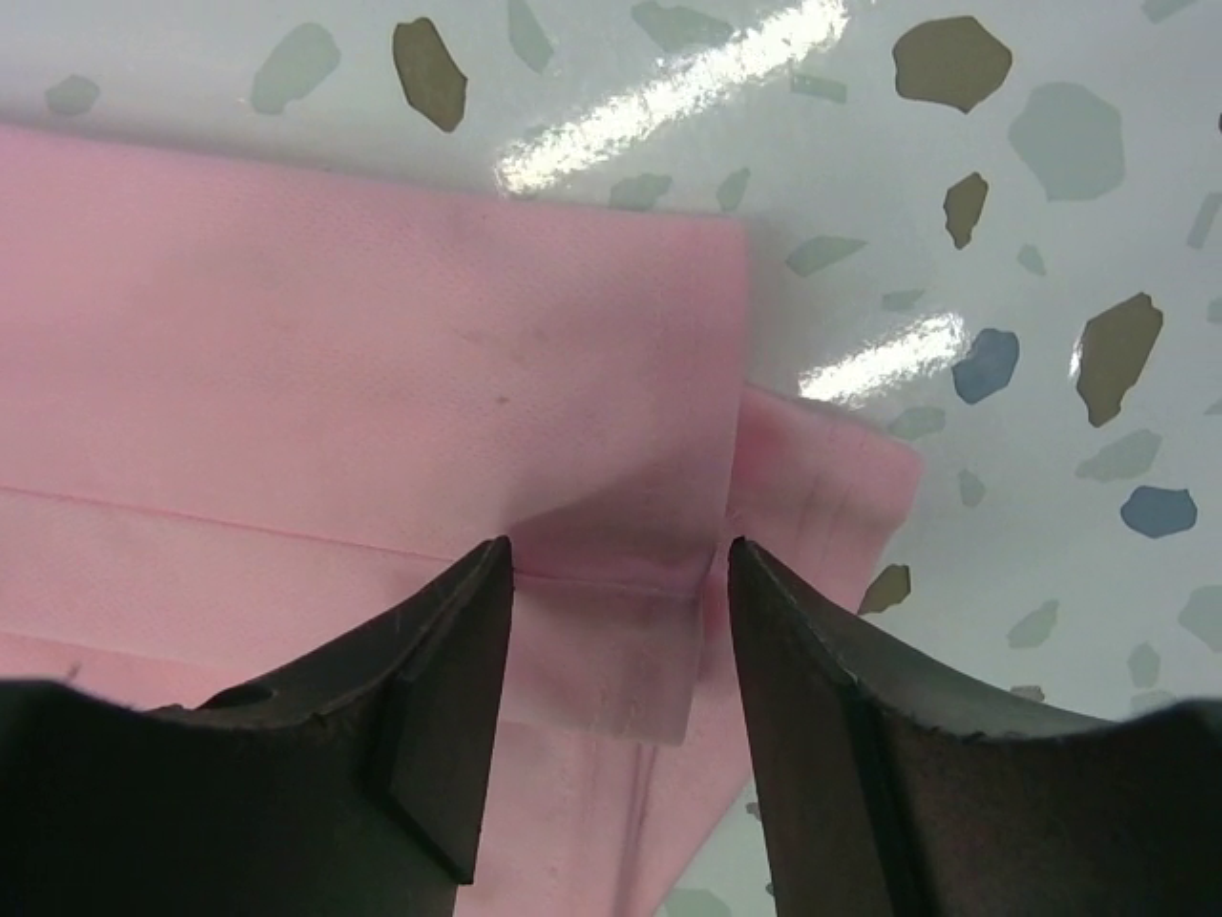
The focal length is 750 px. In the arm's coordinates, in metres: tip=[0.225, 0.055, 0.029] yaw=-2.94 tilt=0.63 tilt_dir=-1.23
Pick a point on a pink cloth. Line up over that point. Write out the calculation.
Pink cloth: pixel (287, 386)
Where the gripper would land: (619, 560)
Error right in the picture ≈ -0.064 m
Error up in the picture ≈ 0.033 m
Picture right, in the arm's axes = (cos(yaw), sin(yaw)) = (cos(-2.94), sin(-2.94)) = (-0.980, -0.200)
Picture up, in the arm's axes = (-sin(yaw), cos(yaw)) = (0.200, -0.980)
Move = error right × picture right + error up × picture up = -0.064 × (-0.980, -0.200) + 0.033 × (0.200, -0.980) = (0.069, -0.020) m
Goal = tip + move = (0.225, 0.055) + (0.069, -0.020) = (0.294, 0.035) m
Distance to move = √(0.069² + (-0.020)²) = 0.072 m
Lined up before moving (within 0.02 m)? 0.072 ≥ 0.02, so no
